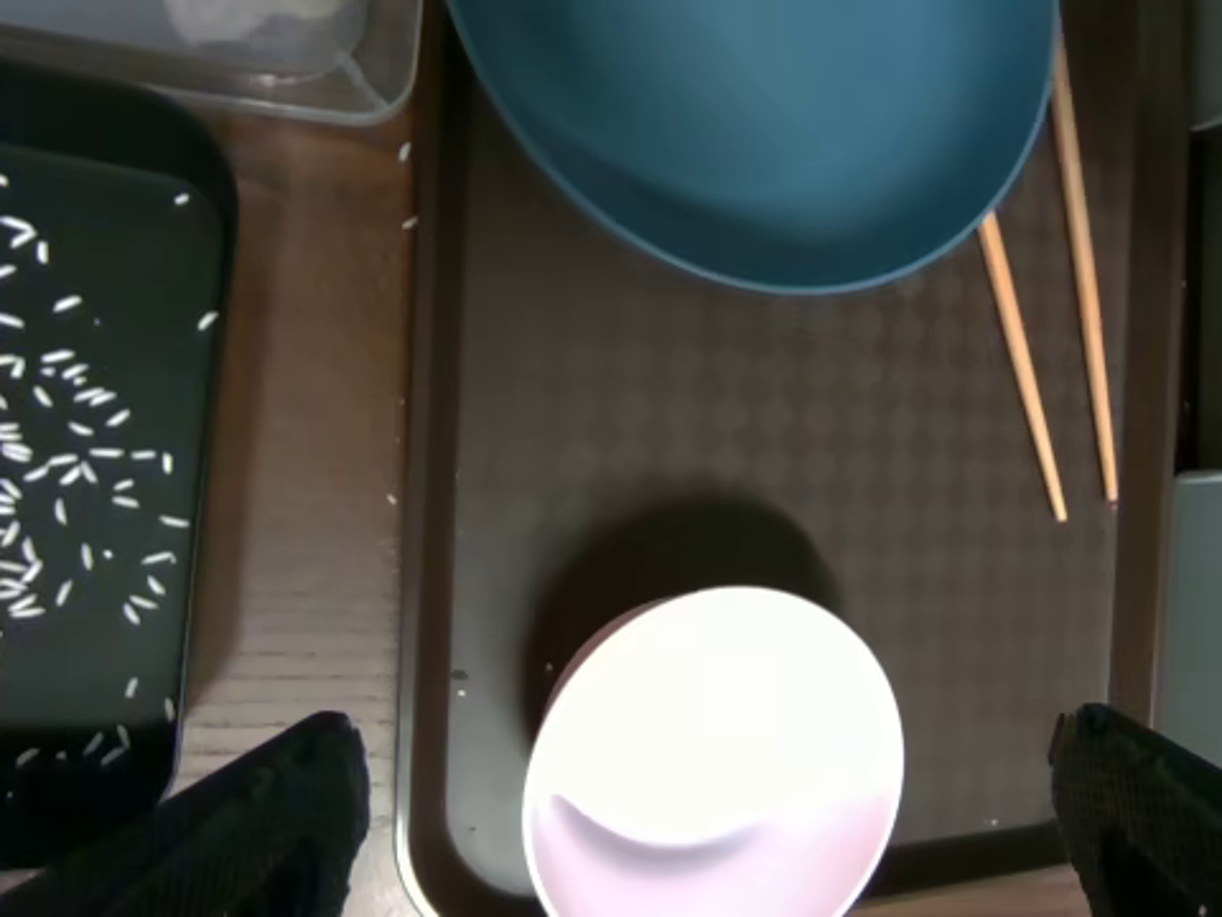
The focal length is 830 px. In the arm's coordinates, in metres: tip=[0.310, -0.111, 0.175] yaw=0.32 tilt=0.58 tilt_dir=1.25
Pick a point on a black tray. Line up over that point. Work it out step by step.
Black tray: at (95, 149)
Going straight down, the gripper lands at: (493, 562)
Error right in the image ≈ -0.107 m
Error up in the image ≈ 0.115 m
Image right, in the arm's axes = (cos(yaw), sin(yaw)) = (cos(0.32), sin(0.32)) = (0.949, 0.315)
Image up, in the arm's axes = (-sin(yaw), cos(yaw)) = (-0.315, 0.949)
Move = error right × image right + error up × image up = -0.107 × (0.949, 0.315) + 0.115 × (-0.315, 0.949) = (-0.138, 0.075) m
Goal = tip + move = (0.310, -0.111) + (-0.138, 0.075) = (0.172, -0.036) m
Length of the move = √((-0.138)² + 0.075²) = 0.157 m
Lined up already (within 0.02 m)? 0.157 ≥ 0.02, so no
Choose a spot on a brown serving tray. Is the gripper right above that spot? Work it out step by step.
Brown serving tray: at (683, 434)
Going straight down, the gripper lands at: (493, 562)
Error right in the image ≈ 0.063 m
Error up in the image ≈ 0.042 m
Image right, in the arm's axes = (cos(yaw), sin(yaw)) = (cos(0.32), sin(0.32)) = (0.949, 0.315)
Image up, in the arm's axes = (-sin(yaw), cos(yaw)) = (-0.315, 0.949)
Move = error right × image right + error up × image up = 0.063 × (0.949, 0.315) + 0.042 × (-0.315, 0.949) = (0.047, 0.060) m
Goal = tip + move = (0.310, -0.111) + (0.047, 0.060) = (0.357, -0.051) m
Length of the move = √(0.047² + 0.060²) = 0.076 m
Lined up (within 0.02 m)? 0.076 ≥ 0.02, so no
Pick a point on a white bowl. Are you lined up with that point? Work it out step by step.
White bowl: at (711, 793)
Going straight down, the gripper lands at: (493, 562)
Error right in the image ≈ 0.073 m
Error up in the image ≈ -0.080 m
Image right, in the arm's axes = (cos(yaw), sin(yaw)) = (cos(0.32), sin(0.32)) = (0.949, 0.315)
Image up, in the arm's axes = (-sin(yaw), cos(yaw)) = (-0.315, 0.949)
Move = error right × image right + error up × image up = 0.073 × (0.949, 0.315) + (-0.080) × (-0.315, 0.949) = (0.094, -0.053) m
Goal = tip + move = (0.310, -0.111) + (0.094, -0.053) = (0.404, -0.164) m
Length of the move = √(0.094² + (-0.053)²) = 0.108 m
Lined up (within 0.02 m)? 0.108 ≥ 0.02, so no
